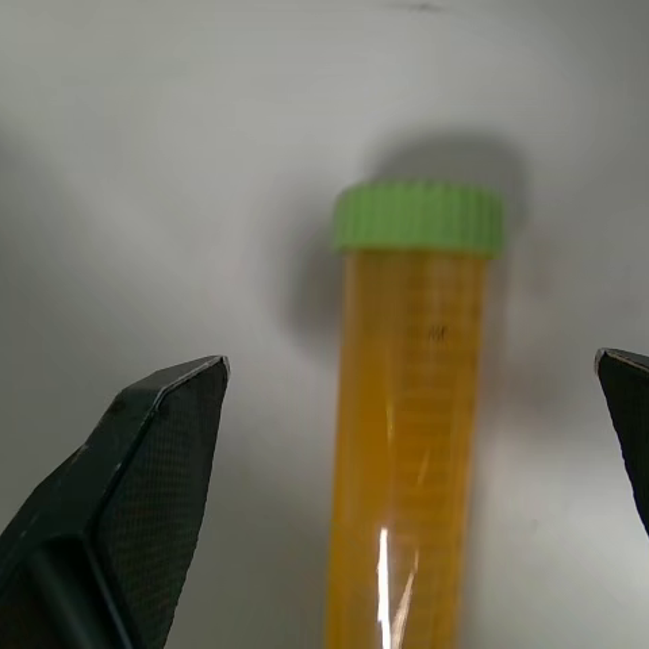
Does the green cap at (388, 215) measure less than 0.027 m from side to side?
yes

